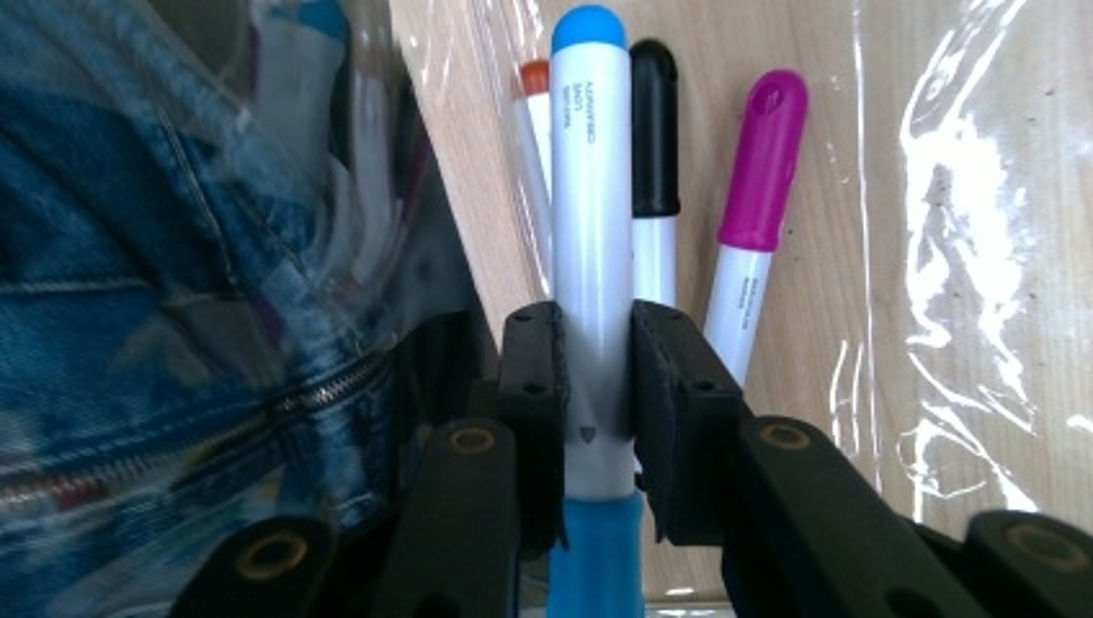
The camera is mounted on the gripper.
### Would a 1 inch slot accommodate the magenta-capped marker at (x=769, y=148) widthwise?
Yep.

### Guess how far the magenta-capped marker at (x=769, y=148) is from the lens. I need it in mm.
It's about 146 millimeters away.

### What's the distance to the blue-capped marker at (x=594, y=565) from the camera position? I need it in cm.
It's about 9.9 centimeters away.

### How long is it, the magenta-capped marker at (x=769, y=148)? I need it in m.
About 0.047 meters, I think.

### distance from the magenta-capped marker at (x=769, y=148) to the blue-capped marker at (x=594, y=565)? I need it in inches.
That's roughly 4.4 inches.

